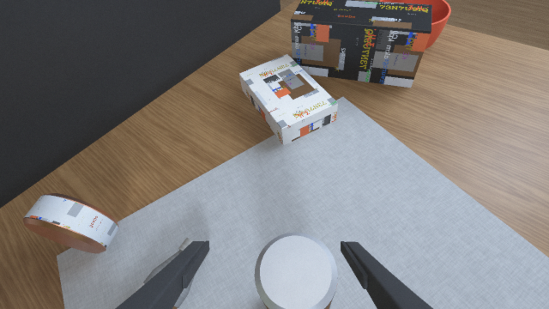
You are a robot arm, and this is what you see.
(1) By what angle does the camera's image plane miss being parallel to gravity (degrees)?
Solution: 53
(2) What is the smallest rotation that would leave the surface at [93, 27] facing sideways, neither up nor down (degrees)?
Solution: 0
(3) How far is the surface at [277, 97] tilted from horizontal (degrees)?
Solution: 0
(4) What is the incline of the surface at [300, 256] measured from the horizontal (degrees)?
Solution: 0
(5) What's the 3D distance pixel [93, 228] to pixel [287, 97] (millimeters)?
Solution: 289
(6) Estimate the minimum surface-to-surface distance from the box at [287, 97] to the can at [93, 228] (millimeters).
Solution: 226
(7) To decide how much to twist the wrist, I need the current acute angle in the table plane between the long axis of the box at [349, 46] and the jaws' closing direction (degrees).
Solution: 18
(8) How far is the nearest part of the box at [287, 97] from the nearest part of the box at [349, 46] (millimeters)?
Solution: 7
